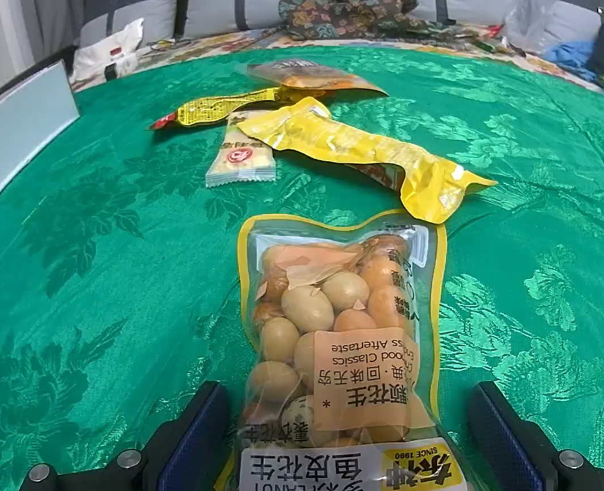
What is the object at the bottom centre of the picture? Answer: A bag of coated peanuts
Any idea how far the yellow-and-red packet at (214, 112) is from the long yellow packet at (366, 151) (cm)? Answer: about 16.0 cm
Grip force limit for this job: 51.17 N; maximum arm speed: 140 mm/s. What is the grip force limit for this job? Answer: The grip force limit is 51.17 N.
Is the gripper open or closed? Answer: It is open
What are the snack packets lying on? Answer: A green patterned cloth
